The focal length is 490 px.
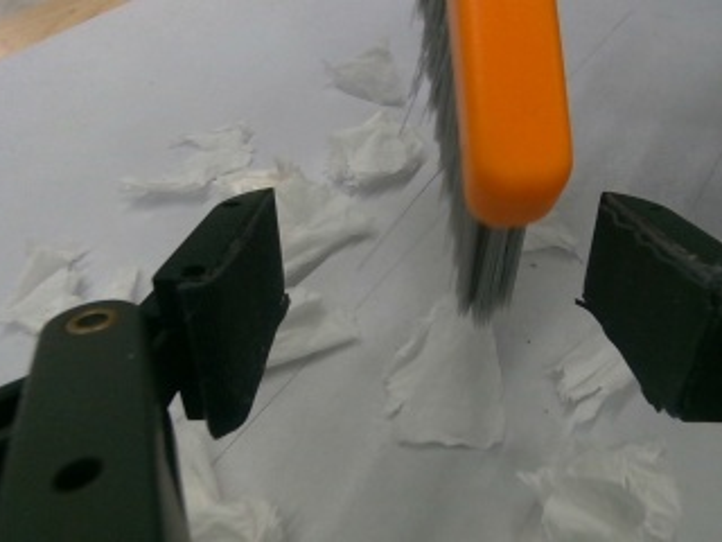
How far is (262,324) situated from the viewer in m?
0.10

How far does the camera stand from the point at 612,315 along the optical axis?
97 mm

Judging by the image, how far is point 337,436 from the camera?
168 mm

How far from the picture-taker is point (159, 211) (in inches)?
9.36

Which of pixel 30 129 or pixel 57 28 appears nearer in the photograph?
pixel 30 129

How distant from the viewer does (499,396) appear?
16.9 centimetres

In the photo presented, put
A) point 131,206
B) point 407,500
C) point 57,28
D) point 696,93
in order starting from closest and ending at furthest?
1. point 407,500
2. point 131,206
3. point 696,93
4. point 57,28

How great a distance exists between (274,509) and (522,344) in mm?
103

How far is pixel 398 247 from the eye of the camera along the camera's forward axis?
0.21 meters

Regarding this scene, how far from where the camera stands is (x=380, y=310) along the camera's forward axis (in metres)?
0.20

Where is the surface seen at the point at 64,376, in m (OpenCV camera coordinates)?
(-0.039, 0.014, 0.069)

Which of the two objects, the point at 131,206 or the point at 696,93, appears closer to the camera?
the point at 131,206

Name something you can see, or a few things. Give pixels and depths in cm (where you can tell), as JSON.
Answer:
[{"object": "brush", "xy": [504, 107]}, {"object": "paper scraps", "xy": [447, 378], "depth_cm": 17.4}]

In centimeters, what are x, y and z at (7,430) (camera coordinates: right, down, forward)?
(-4.8, 2.2, 7.2)

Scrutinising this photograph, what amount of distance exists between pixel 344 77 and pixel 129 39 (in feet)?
0.49

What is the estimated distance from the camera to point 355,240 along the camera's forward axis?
216 millimetres

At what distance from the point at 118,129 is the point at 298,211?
0.427 ft

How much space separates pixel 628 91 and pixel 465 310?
18.5 cm
